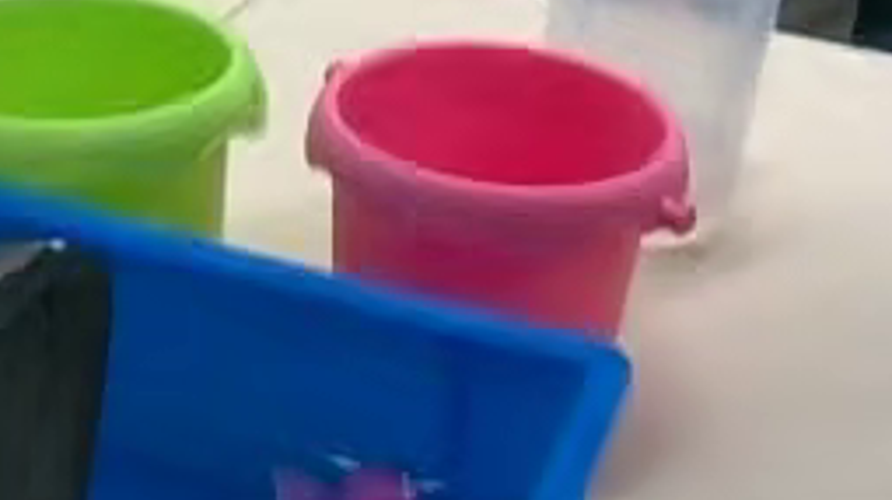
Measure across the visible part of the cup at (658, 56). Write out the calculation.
Real size ≈ 8.6 cm
Edge pixels: (547, 28), (757, 81)
Size in the image = √((757 − 547)² + (81 − 28)²) = 217 px
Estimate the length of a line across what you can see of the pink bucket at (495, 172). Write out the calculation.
Real size ≈ 11.5 cm
Edge pixels: (309, 125), (692, 223)
Size in the image = √((692 − 309)² + (223 − 125)²) = 395 px
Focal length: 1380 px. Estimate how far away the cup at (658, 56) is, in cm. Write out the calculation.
Distance = focal length × real size ÷ size in the image = 1380 × 8.6 ÷ 217 = 54.7 cm
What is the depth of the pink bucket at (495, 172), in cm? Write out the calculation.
Distance = focal length × real size ÷ size in the image = 1380 × 11.5 ÷ 395 = 40.2 cm
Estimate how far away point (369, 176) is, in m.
0.381
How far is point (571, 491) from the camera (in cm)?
28.5
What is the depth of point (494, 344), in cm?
32.7
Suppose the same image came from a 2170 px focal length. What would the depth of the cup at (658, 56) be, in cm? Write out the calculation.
Distance = focal length × real size ÷ size in the image = 2170 × 8.6 ÷ 217 = 86.0 cm
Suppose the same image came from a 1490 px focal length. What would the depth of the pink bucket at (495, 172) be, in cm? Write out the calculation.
Distance = focal length × real size ÷ size in the image = 1490 × 11.5 ÷ 395 = 43.4 cm
